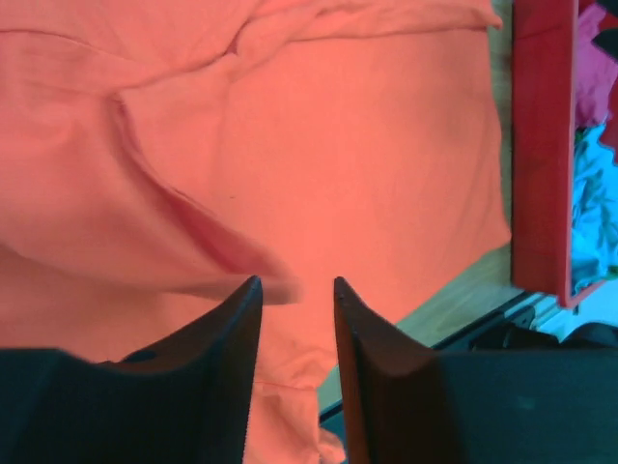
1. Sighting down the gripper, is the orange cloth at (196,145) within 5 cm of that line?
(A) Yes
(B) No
(B) No
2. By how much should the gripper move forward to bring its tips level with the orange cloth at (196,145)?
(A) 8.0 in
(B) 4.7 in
(B) 4.7 in
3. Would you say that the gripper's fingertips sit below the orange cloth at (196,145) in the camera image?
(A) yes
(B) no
(A) yes
